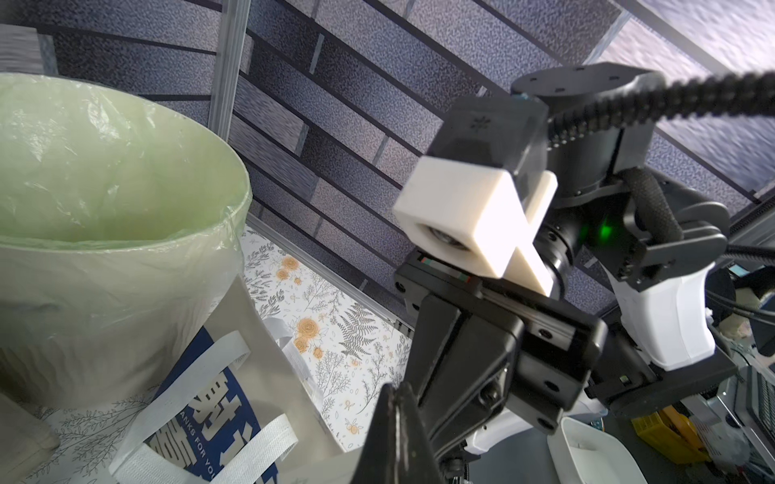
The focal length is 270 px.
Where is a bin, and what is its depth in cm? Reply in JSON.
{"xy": [125, 188], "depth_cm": 37.7}
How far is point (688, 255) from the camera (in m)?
0.166
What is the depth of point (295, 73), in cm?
59.4
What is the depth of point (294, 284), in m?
0.642
